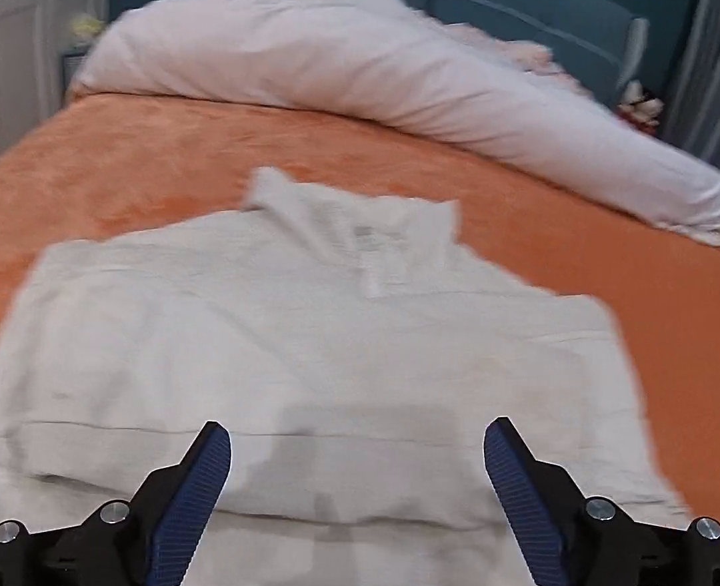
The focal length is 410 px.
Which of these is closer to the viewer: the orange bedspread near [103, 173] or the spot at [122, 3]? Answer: the orange bedspread near [103, 173]
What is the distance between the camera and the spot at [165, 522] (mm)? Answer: 66 millimetres
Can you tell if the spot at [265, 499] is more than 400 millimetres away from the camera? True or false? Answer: false
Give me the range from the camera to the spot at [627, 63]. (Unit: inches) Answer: 52.9 inches
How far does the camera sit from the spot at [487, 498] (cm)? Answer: 20.8 centimetres
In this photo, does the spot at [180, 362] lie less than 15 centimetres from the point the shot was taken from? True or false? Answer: false
